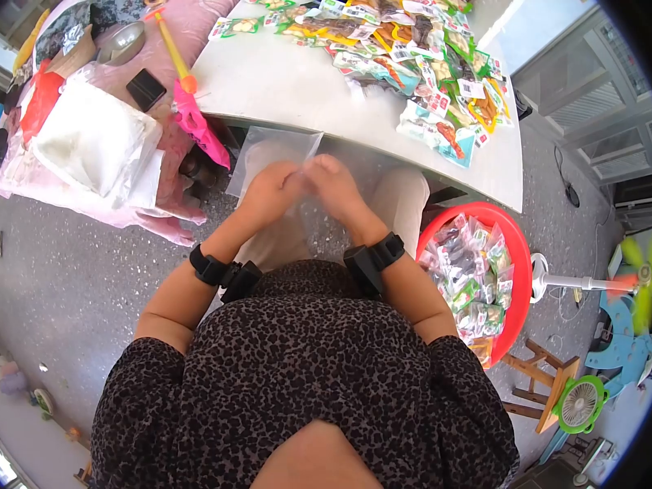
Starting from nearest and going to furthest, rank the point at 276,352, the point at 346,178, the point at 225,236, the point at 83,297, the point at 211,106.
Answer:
1. the point at 276,352
2. the point at 225,236
3. the point at 346,178
4. the point at 211,106
5. the point at 83,297

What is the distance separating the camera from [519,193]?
1.493 ft

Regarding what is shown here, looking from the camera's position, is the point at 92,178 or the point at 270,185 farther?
the point at 92,178

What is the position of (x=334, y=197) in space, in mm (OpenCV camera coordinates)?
(12, -63, 331)

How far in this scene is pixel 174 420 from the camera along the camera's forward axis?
121 millimetres

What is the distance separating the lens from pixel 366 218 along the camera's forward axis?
34.0 centimetres

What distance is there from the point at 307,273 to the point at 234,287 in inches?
4.69

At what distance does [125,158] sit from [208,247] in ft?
0.954

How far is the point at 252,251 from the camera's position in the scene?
0.419 m

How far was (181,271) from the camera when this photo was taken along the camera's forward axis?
0.295 metres

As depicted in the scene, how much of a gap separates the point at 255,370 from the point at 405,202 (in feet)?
1.267

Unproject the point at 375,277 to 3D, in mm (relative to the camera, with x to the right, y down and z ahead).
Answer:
(68, 44, 333)

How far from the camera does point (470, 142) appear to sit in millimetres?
418

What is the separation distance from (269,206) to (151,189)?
0.336 m

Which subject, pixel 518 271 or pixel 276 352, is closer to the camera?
pixel 276 352

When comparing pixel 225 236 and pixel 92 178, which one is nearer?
pixel 225 236

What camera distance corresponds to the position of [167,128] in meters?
0.459

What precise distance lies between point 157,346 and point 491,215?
1.049 m

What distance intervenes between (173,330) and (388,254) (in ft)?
0.992

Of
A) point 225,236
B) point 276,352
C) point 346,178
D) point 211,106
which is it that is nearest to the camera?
point 276,352

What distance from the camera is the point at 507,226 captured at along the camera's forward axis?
796 millimetres

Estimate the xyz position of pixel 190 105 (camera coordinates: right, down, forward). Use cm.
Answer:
(-25.8, -27.8, 38.2)

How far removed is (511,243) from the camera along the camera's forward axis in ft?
2.634
